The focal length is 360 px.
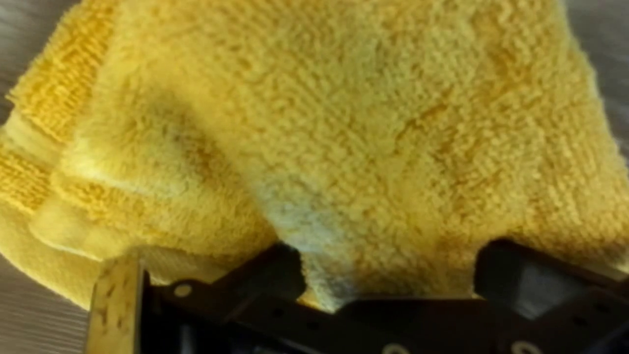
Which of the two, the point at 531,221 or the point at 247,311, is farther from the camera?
the point at 531,221

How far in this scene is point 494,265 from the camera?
4.70 inches

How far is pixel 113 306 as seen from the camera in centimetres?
8.9

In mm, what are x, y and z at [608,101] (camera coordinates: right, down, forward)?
(100, -26, 123)

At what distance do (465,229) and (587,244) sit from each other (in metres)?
0.037

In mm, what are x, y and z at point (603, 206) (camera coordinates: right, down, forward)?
(86, 9, 108)

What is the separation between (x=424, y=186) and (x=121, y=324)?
3.51 inches

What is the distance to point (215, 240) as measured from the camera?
0.393ft

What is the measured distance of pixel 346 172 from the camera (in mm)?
103

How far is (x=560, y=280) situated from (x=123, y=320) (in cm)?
11.7

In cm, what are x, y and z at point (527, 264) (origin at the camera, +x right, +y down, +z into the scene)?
(6.6, 2.7, 11.1)

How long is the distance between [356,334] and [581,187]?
8.2cm

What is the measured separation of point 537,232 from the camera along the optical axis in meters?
0.116

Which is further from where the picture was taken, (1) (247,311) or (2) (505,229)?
(2) (505,229)

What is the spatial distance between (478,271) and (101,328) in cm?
11.2

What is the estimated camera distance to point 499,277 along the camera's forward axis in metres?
0.119

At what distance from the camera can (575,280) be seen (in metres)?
0.101

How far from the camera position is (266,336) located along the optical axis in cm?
7.7

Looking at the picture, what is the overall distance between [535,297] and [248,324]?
0.088 meters

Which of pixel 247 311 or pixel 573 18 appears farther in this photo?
pixel 573 18

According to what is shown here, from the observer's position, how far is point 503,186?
109mm
